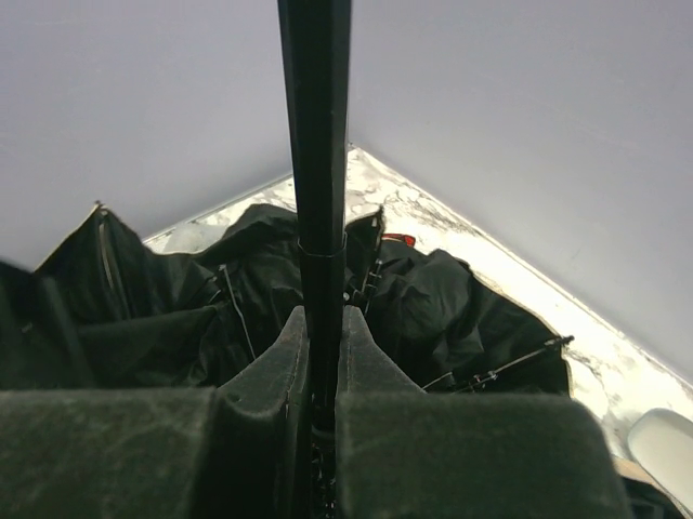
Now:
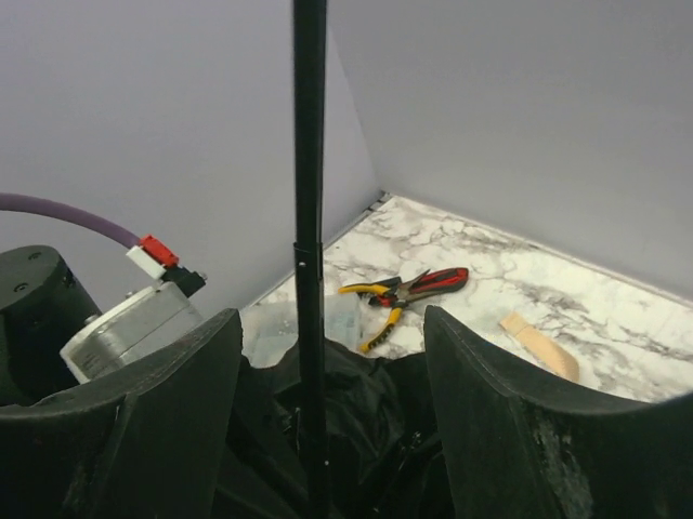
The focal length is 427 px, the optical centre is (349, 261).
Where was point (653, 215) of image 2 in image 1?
[590, 231]
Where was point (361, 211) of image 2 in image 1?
hidden
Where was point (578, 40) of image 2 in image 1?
[585, 51]
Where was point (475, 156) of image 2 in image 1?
[451, 132]
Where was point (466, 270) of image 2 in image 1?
[413, 239]
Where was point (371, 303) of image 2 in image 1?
hidden
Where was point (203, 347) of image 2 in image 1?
on the gripper
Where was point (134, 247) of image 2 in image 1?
moved
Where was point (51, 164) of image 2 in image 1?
out of view
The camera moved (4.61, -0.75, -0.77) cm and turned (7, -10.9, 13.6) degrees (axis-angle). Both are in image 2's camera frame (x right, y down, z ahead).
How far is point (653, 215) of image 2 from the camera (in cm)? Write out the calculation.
Same point in image 1: (590, 231)
Lens distortion: small
With the camera's turn undone = (590, 231) rotated by (-7, 10.9, -13.6) degrees = (697, 209)
Disparity in x = 697 - 653 = 44 px
Pixels from centre = 697 - 349 = 348 px
Depth = (focal length * move right - pixels from centre * move ahead) / disparity = (427 * 4.61 - 348 * (-0.77)) / 44 = (1968.47 - (-267.96)) / 44 = 2236.43 / 44 = 50.8 cm
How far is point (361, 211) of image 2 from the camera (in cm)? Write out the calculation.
Same point in image 1: hidden, so can't triangulate
Estimated depth: about 92.4 cm
